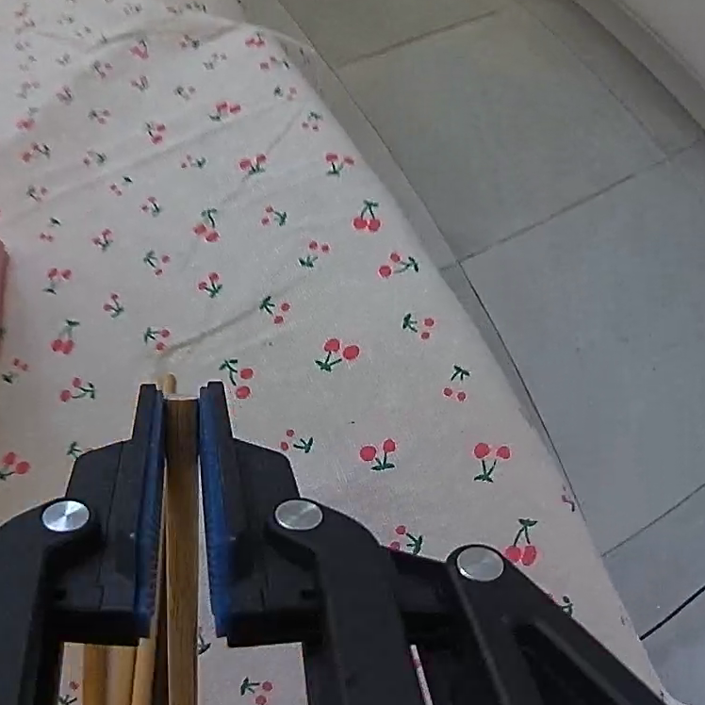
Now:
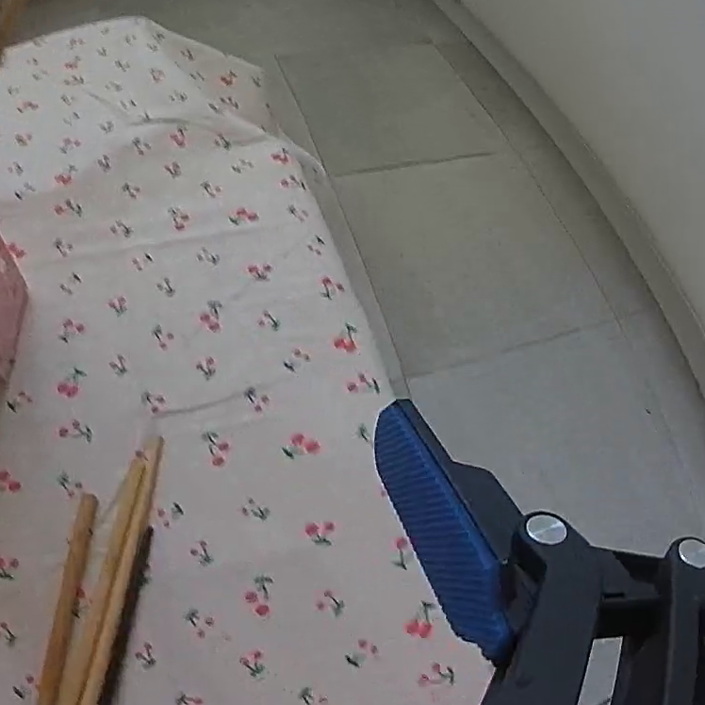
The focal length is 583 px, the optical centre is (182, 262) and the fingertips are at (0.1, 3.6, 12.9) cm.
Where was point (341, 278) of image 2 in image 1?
[349, 152]
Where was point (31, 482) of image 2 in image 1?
[40, 459]
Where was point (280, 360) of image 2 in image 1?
[294, 258]
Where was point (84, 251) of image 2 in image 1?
[58, 191]
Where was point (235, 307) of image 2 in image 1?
[232, 210]
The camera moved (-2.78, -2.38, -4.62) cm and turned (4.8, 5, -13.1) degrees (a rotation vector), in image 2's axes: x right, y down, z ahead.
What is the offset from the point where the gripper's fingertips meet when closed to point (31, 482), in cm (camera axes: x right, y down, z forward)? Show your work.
Match in image 1: (40, 459)
Lens distortion: noticeable, but triangulation still works here
With the camera's turn undone = (40, 459) rotated by (-4.8, -5, 13.1) degrees = (-70, 475)
Shift in x = -70 - 31 = -101 px
Pixels from centre = -70 - 182 = -252 px
Depth = (focal length * move right - pixels from centre * move ahead) / shift = (583 * (-2.78) - (-252) * (-4.62)) / (-101) = (-1620.74 - 1164.24) / (-101) = -2784.98 / (-101) = 27.6 cm
Right of the camera ~ -7.7 cm
Down from the camera ~ 11.2 cm
Offset = (right, down, depth) - fingertips = (-7.7, 11.2, 27.6) - (0.1, 3.6, 12.9) = (-7.8, 7.6, 14.7) cm
If I closed now, would that point be between the fingertips? no
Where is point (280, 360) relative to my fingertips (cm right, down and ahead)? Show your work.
Match in image 1: (294, 258)
Lens distortion: small
With the camera's turn undone = (294, 258) rotated by (-4.8, -5, 13.1) degrees = (235, 326)
Shift in x = 235 - 280 = -45 px
Pixels from centre = 235 - 182 = 53 px
Depth = (focal length * move right - pixels from centre * move ahead) / shift = (583 * (-2.78) - 53 * (-4.62)) / (-45) = (-1620.74 - (-244.86)) / (-45) = -1375.88 / (-45) = 30.6 cm
Right of the camera ~ 5.3 cm
Down from the camera ~ 5.3 cm
Offset = (right, down, depth) - fingertips = (5.3, 5.3, 30.6) - (0.1, 3.6, 12.9) = (5.2, 1.7, 17.7) cm
If I closed now, would that point be between the fingertips? no
